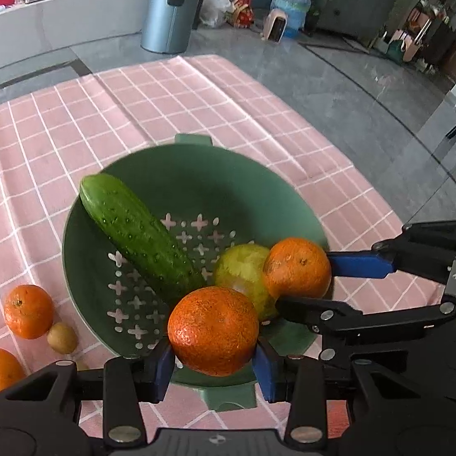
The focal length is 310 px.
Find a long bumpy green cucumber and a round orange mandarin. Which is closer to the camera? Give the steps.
Long bumpy green cucumber: at (136, 234), depth ≈ 20.4 cm
Round orange mandarin: at (214, 330), depth ≈ 12.8 cm
Depths: 12.8 < 20.4
Answer: round orange mandarin
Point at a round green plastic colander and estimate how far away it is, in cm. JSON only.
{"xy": [198, 172], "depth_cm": 26.9}
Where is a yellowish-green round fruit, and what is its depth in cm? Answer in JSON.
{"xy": [242, 271], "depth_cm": 23.3}
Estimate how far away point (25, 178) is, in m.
0.288
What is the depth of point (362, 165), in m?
1.172
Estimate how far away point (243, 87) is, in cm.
46.8
